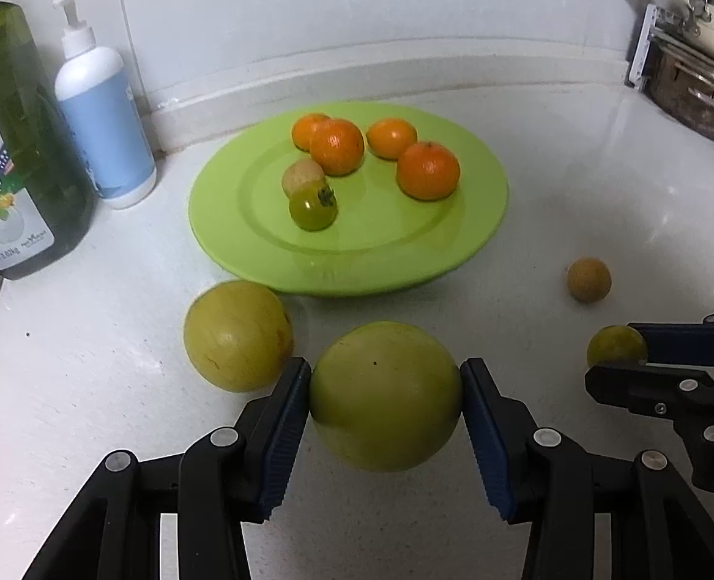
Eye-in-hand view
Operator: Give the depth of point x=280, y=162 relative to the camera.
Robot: The depth is 28.0 cm.
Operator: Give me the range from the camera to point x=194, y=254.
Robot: Point x=194, y=254 sits about 23.2 cm away.
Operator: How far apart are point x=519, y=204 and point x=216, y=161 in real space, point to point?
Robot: 23.2 cm or so.
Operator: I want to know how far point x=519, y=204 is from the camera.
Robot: Estimated at 25.0 cm.
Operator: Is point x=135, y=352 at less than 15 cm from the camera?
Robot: no
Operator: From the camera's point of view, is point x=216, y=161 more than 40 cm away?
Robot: no
